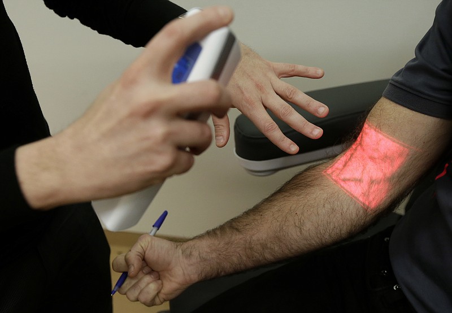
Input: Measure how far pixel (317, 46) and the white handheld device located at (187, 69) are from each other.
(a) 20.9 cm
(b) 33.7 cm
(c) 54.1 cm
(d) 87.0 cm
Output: c
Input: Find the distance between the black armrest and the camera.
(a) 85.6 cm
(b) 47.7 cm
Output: a
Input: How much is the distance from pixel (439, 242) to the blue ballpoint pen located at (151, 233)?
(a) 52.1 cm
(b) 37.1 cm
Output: b
